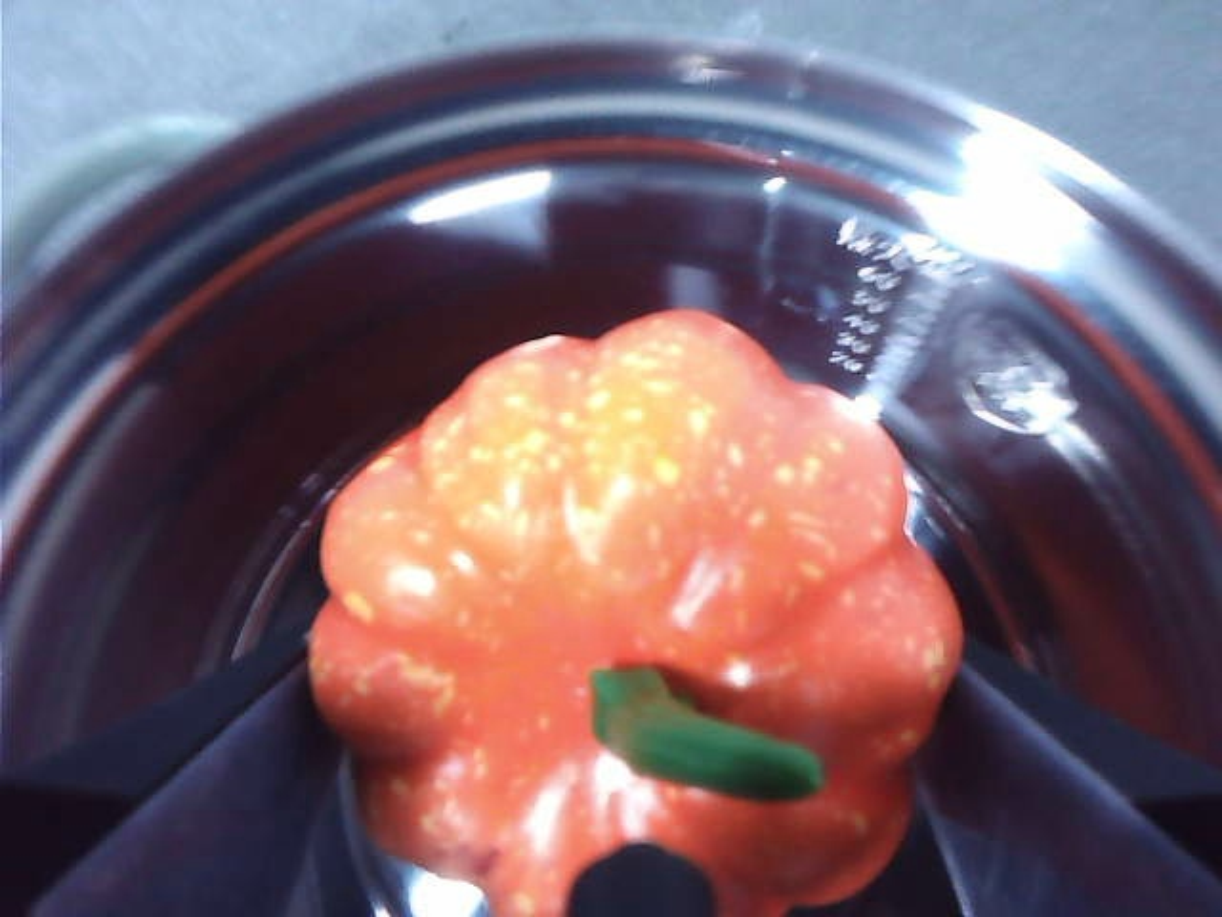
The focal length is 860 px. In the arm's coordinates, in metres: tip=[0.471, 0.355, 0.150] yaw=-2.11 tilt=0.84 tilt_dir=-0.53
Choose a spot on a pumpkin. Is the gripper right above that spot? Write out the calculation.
Pumpkin: at (631, 574)
Going straight down, the gripper lands at: (625, 622)
Offset right in the picture ≈ 0.001 m
Offset up in the picture ≈ -0.009 m (measured in the arm's xy plane; from this camera angle, the point appears above the landing spot)
Picture right, in the arm's axes = (cos(yaw), sin(yaw)) = (cos(-2.11), sin(-2.11)) = (-0.513, -0.858)
Picture up, in the arm's axes = (-sin(yaw), cos(yaw)) = (0.858, -0.513)
Move = offset right × picture right + offset up × picture up = 0.001 × (-0.513, -0.858) + (-0.009) × (0.858, -0.513) = (-0.008, 0.004) m
New position = tip + move = (0.471, 0.355) + (-0.008, 0.004) = (0.463, 0.359) m
Distance to move = √((-0.008)² + 0.004²) = 0.009 m
Lined up (within 0.02 m)? 0.009 < 0.02, so yes
